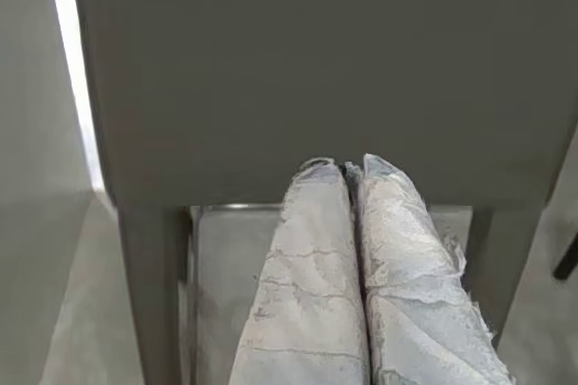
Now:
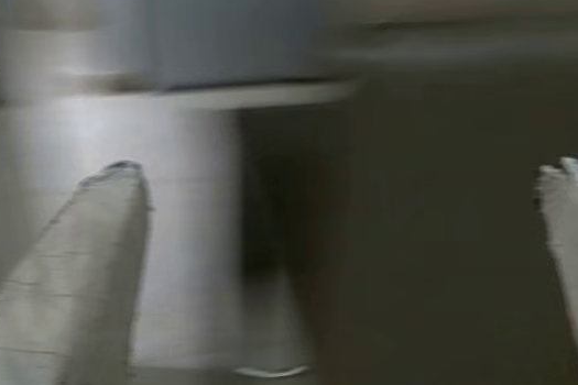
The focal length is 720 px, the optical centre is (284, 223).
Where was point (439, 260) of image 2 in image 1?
[146, 73]
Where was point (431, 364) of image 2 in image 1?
[162, 157]
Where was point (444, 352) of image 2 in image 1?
[169, 148]
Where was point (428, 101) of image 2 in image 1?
out of view
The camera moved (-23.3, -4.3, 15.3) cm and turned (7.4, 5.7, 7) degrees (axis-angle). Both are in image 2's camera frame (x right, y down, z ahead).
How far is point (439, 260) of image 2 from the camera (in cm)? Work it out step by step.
Match in image 1: (146, 73)
Lens distortion: small
Without the rotation = (146, 73) rotated by (-7.4, -5.7, -7) degrees = (61, 188)
Shift in x = 61 − 439 = -378 px
Pixels from centre = 61 − 284 = -223 px
Depth = (focal length × move right − pixels from centre × move ahead) ÷ shift = (720 × (-23.3) − (-223) × 15.3) ÷ (-378) = (-16776 − (-3411.9)) ÷ (-378) = -13364.1 ÷ (-378) = 35.4 cm
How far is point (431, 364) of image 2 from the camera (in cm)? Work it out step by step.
Match in image 1: (162, 157)
Lens distortion: small
Without the rotation = (162, 157) rotated by (-7.4, -5.7, -7) degrees = (86, 270)
Shift in x = 86 − 431 = -345 px
Pixels from centre = 86 − 284 = -198 px
Depth = (focal length × move right − pixels from centre × move ahead) ÷ shift = (720 × (-23.3) − (-198) × 15.3) ÷ (-345) = (-16776 − (-3029.4)) ÷ (-345) = -13746.6 ÷ (-345) = 39.8 cm
